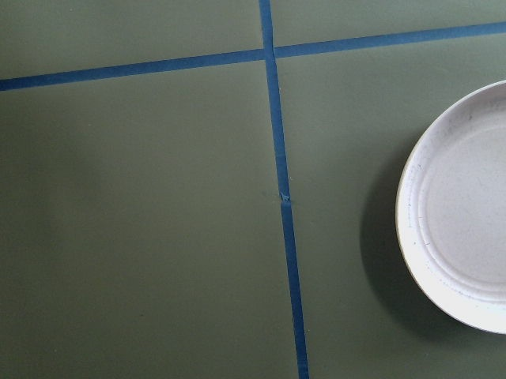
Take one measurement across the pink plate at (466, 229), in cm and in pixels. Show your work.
Real span ≈ 18.7 cm
Edge pixels: (450, 106), (450, 316)
Span in the image = 316 - 106 = 210 px
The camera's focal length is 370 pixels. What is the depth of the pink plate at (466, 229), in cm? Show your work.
Depth = focal length * real span / span in the image = 370 * 18.7 / 210 = 32.9 cm
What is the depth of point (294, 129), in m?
0.345
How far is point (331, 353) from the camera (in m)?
0.364
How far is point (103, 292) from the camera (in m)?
0.359
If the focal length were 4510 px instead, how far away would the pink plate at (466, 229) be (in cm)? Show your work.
Depth = focal length * real span / span in the image = 4510 * 18.7 / 210 = 401.6 cm
